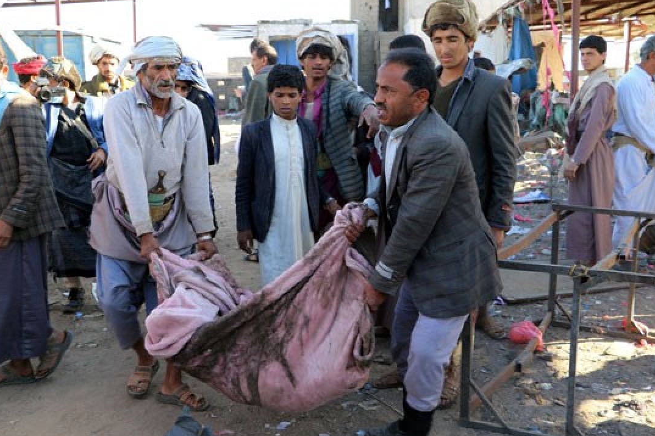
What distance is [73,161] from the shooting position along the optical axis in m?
4.84

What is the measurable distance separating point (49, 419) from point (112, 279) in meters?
0.79

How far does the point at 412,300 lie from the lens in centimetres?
286

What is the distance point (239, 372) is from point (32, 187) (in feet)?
5.06

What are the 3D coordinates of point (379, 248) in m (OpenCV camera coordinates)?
(0.31, 0.18, 3.72)

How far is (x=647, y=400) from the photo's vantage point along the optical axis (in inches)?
136

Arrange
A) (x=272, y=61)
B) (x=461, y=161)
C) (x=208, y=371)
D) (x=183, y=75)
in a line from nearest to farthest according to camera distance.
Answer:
(x=461, y=161) < (x=208, y=371) < (x=183, y=75) < (x=272, y=61)

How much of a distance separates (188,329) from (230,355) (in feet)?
0.76

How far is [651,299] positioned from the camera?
5.16m

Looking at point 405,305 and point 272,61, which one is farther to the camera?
point 272,61

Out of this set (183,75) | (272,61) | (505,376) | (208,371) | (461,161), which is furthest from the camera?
(272,61)

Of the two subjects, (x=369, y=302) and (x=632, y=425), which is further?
(x=632, y=425)

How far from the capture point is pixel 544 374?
3.78 m

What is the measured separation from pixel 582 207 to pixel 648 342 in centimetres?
115

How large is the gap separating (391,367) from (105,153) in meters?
2.76

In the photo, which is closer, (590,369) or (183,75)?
(590,369)

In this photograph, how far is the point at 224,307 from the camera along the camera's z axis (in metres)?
3.04

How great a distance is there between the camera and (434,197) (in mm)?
2389

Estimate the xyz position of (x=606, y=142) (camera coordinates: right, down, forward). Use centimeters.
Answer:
(237, -64, 538)

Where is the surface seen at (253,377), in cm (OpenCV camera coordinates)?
(-34, 73, 284)

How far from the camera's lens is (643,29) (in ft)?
53.0

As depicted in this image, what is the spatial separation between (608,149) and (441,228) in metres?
3.51

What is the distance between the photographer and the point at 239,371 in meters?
2.87
